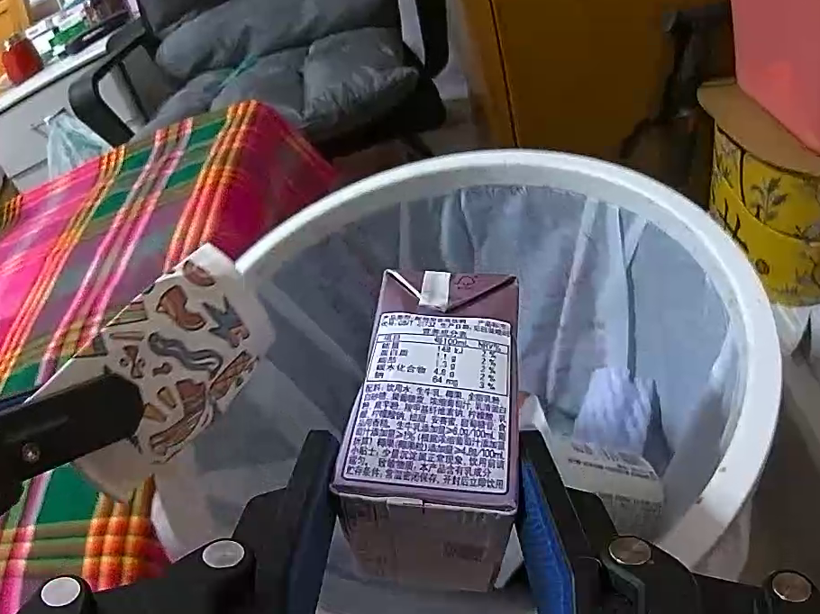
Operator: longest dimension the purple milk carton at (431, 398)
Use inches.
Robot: approx. 3.0 in
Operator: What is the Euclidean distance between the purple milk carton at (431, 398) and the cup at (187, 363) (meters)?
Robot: approx. 0.083 m
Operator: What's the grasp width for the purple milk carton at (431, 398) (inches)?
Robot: approx. 1.4 in
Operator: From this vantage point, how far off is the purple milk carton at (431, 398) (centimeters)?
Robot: approx. 11.5 cm
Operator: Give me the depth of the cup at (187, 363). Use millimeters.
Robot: approx. 156 mm
